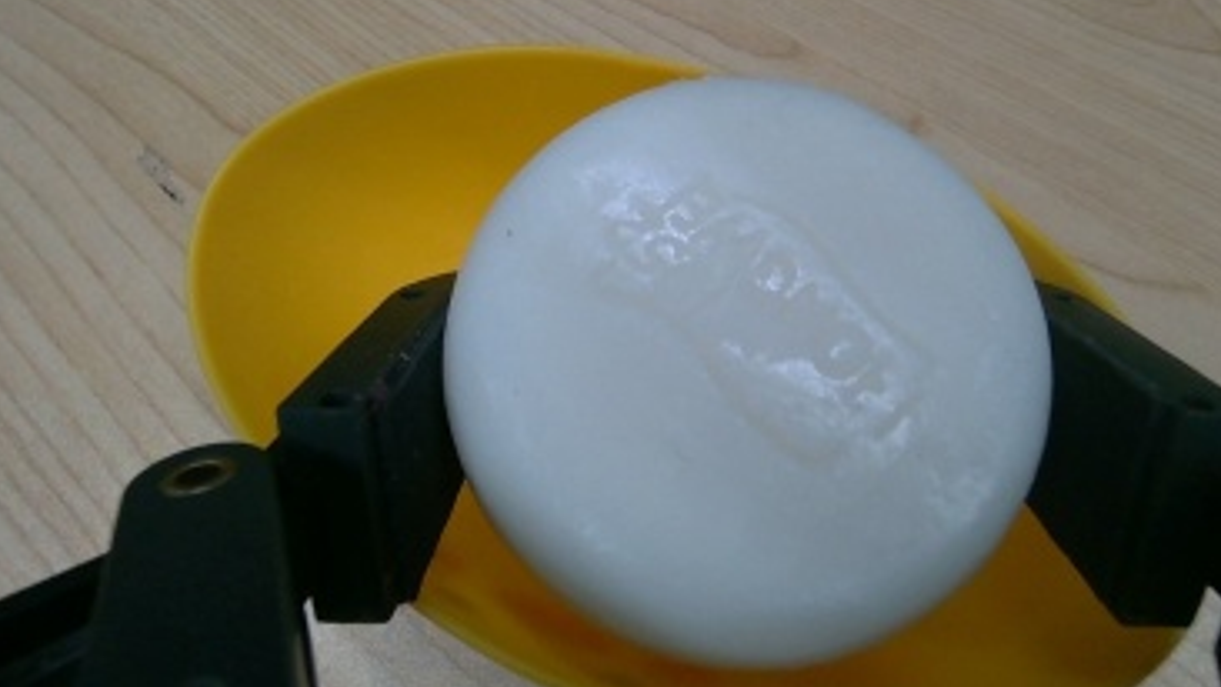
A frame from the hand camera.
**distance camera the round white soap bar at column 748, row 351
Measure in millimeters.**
It's 66 millimeters away.

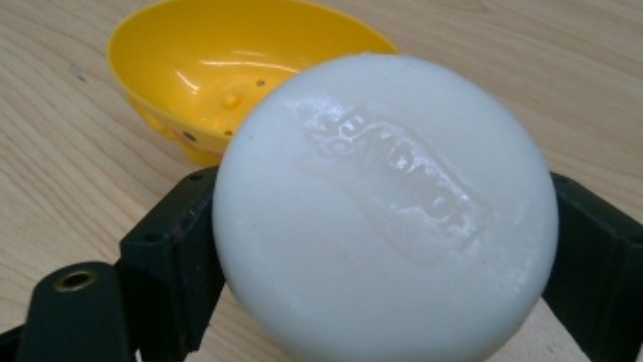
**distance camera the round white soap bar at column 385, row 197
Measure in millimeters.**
It's 69 millimeters away.

